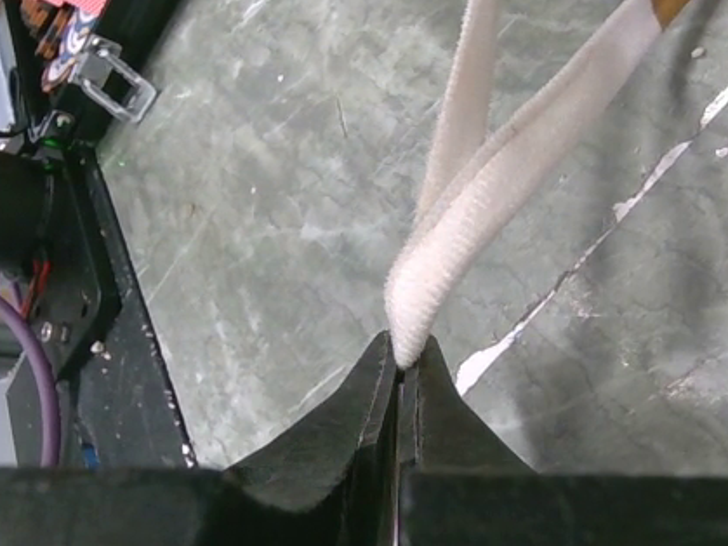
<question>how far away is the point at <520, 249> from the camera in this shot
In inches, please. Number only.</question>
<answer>6.7</answer>
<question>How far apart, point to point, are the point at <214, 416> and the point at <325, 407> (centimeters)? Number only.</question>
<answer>16.5</answer>
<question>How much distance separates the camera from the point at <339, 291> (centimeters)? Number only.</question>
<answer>21.7</answer>
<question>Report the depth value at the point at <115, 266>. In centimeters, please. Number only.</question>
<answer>33.4</answer>
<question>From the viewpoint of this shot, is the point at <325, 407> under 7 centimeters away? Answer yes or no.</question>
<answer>No</answer>
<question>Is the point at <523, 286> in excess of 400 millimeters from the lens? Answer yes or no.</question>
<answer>No</answer>
